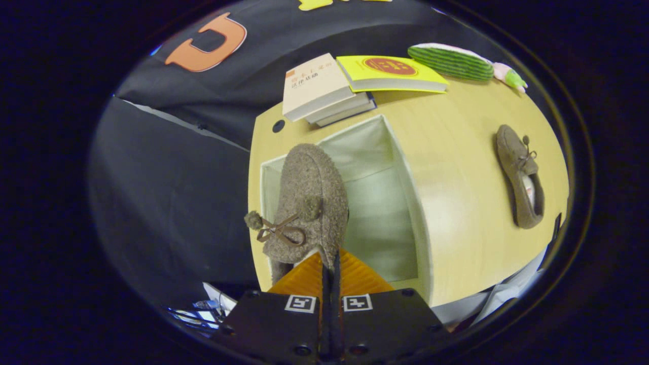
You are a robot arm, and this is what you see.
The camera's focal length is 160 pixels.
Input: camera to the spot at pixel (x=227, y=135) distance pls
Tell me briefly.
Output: The camera is 744 millimeters from the spot at pixel (x=227, y=135).
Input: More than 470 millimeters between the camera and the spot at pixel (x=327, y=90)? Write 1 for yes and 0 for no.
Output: 0
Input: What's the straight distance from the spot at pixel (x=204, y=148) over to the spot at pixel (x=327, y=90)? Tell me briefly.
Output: About 727 millimeters apart.
